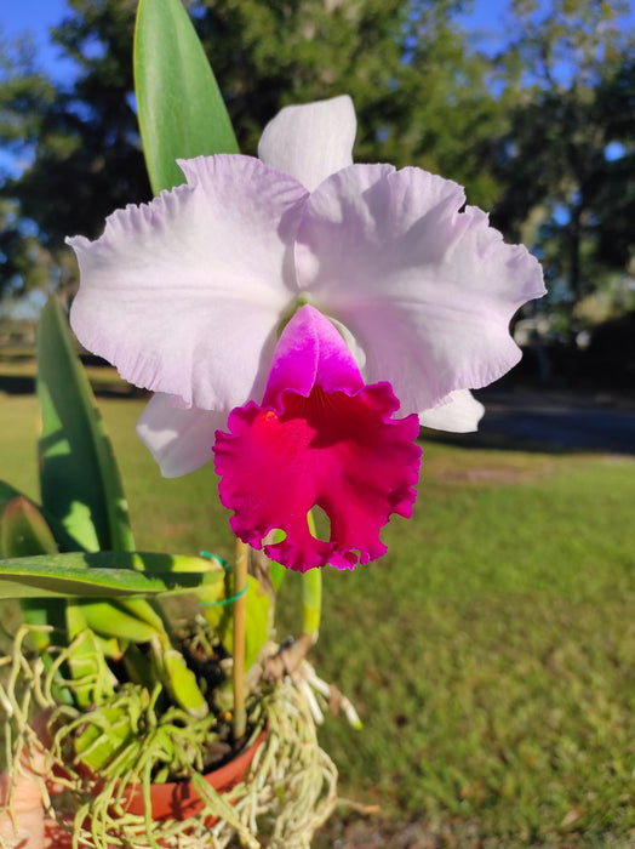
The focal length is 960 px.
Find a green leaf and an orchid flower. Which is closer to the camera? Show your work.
Green leaf: pixel (76, 445), depth: about 40.2 cm
Orchid flower: pixel (304, 326), depth: about 32.1 cm
Depths: 32.1 < 40.2
Answer: orchid flower
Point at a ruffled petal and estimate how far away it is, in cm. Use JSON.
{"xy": [318, 455], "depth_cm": 32.0}
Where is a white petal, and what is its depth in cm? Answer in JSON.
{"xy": [194, 281], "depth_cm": 31.5}
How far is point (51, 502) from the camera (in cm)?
39.6
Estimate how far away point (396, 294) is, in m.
0.320
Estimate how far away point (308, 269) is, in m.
0.321
